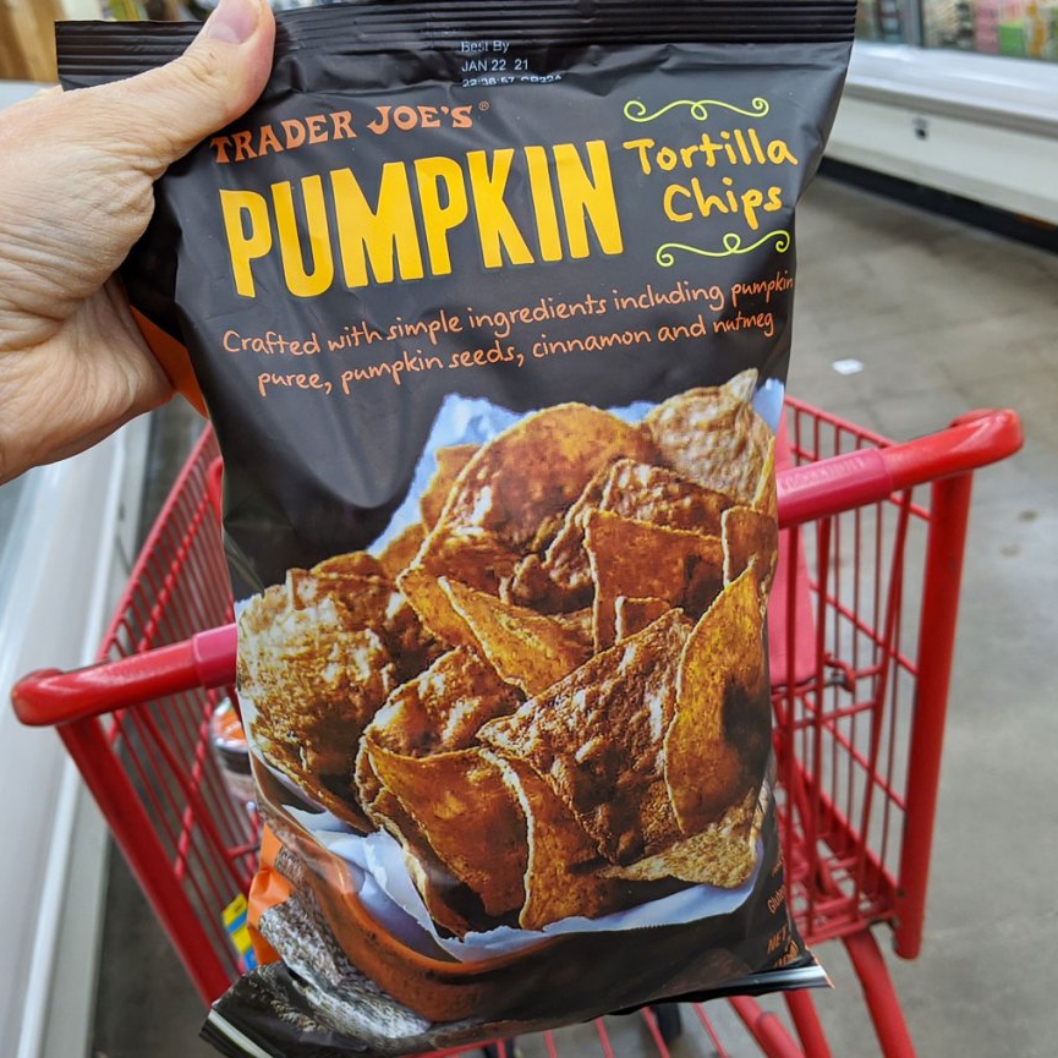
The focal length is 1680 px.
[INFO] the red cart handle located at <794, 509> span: 520 mm
